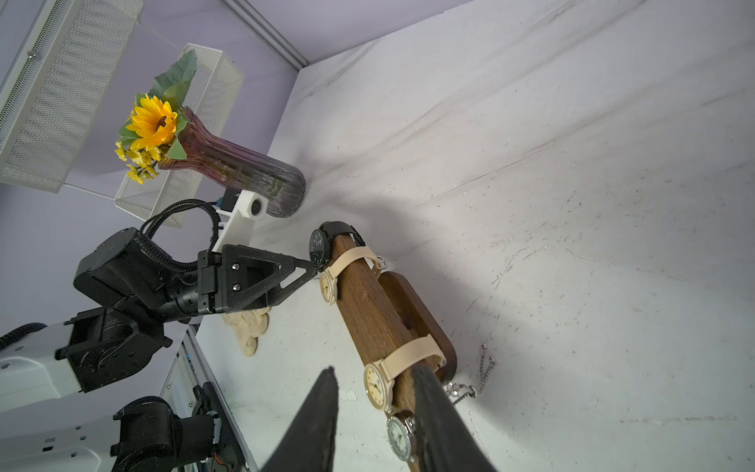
How far away from the fingertips is the bar @ [367, 310]?
Answer: 143 mm.
Which way is the black watch @ [318, 247] from the gripper, left or right?
Answer: Left.
How big is the sideways gap from the hand to the silver watch @ [398, 435], and which way?
Answer: 17 mm right.
From the wrist camera's point of view, how high or low is the silver watch @ [398, 435] relative to the gripper's aim?
Answer: 115 mm down.
how far away is the black watch @ [318, 247] from the camera in this shot
Answer: 294 mm.
Forward gap along the approach axis between gripper tips and the silver watch @ [398, 435]?
Answer: 44 mm.
